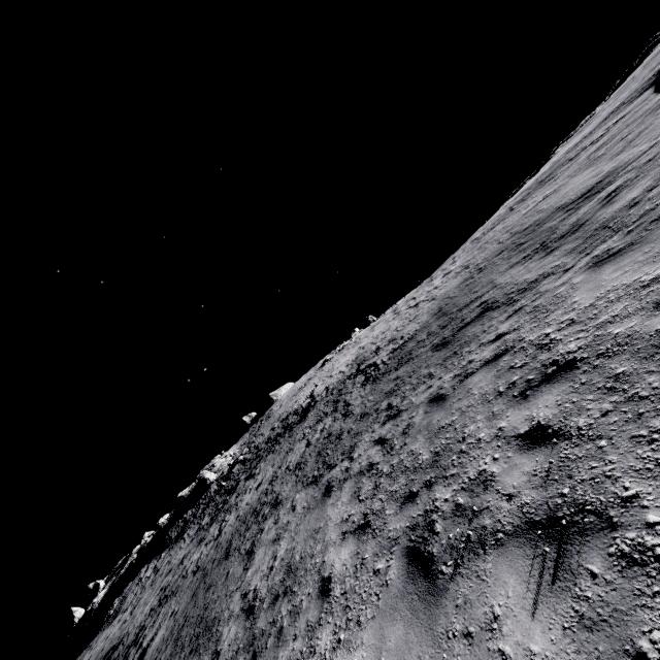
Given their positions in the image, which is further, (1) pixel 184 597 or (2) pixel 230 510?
(2) pixel 230 510

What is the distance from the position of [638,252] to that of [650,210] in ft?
5.45

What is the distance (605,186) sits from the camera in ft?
33.0

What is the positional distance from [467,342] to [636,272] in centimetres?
490

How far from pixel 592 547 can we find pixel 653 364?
5.76 feet

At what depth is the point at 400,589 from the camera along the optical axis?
12.0 feet

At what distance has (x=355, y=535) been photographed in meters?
5.79

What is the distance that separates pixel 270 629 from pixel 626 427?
21.7ft

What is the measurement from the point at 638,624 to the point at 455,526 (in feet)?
6.67

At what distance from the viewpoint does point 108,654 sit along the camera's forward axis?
1786 centimetres

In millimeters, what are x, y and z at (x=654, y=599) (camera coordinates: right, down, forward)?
(1730, 1439, 1761)

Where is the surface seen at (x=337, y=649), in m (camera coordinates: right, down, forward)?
(0.09, 3.69, 3.81)

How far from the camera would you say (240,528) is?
14.2 m

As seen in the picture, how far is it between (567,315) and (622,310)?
1.24 metres

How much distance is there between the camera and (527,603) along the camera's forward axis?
7.64ft

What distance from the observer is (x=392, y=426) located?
901 centimetres

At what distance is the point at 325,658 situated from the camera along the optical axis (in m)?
3.87

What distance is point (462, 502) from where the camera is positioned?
386 cm

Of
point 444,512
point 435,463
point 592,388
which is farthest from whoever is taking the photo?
point 435,463

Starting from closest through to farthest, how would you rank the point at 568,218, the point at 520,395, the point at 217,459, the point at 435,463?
the point at 520,395 < the point at 435,463 < the point at 568,218 < the point at 217,459

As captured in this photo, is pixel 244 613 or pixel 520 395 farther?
pixel 244 613

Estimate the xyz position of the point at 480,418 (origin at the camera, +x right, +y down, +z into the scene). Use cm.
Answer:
(228, 134, 502)

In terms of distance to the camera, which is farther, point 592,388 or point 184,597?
point 184,597
